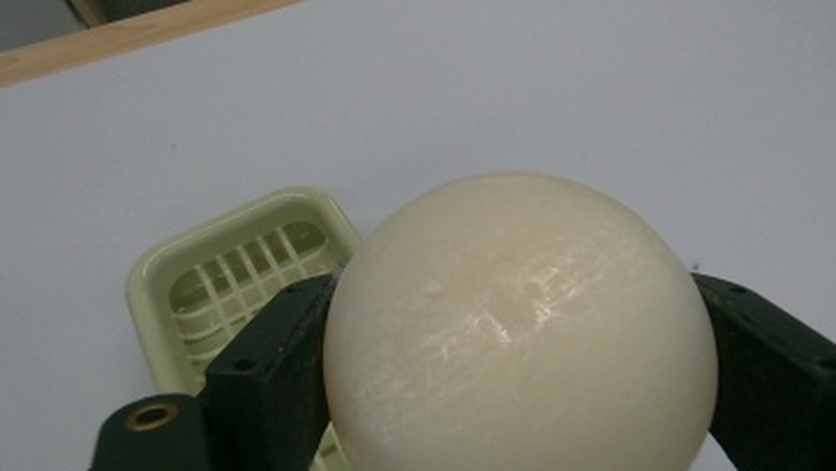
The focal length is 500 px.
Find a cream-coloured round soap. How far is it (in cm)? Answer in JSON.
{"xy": [520, 354], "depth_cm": 7.1}
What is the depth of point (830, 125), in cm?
27.7
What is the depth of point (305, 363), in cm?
7.8
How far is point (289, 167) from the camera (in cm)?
25.4
